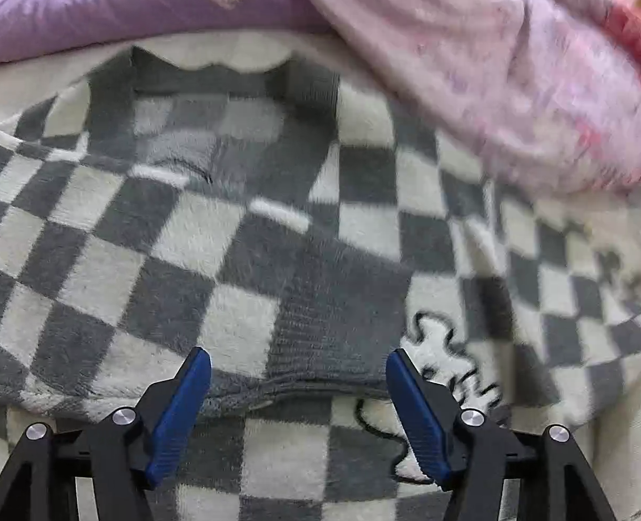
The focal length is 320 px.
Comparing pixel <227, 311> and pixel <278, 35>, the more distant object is pixel <278, 35>.
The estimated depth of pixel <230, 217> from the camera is 18.8 centimetres.
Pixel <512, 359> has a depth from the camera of 18.5 centimetres.
